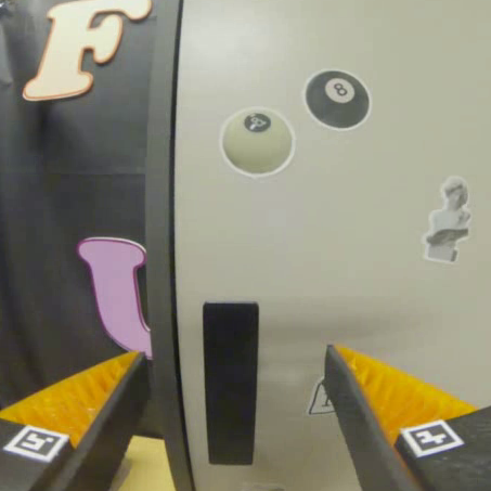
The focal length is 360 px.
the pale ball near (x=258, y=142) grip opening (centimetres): 4.2
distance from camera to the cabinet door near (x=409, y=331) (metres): 0.203
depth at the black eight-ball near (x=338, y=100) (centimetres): 21.2
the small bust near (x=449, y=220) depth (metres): 0.208
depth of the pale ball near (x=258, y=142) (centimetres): 20.9
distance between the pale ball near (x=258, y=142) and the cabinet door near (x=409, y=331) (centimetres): 17.0
